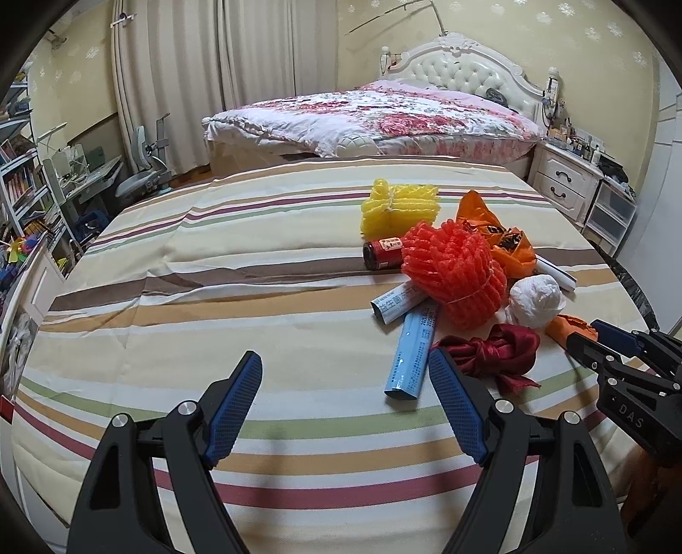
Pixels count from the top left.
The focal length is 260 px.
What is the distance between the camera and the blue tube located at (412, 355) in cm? ~14.9 centimetres
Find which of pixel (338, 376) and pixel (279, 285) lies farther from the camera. pixel (279, 285)
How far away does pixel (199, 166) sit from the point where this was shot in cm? ~223.7 centimetres
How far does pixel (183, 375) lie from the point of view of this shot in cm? ~14.8 centimetres
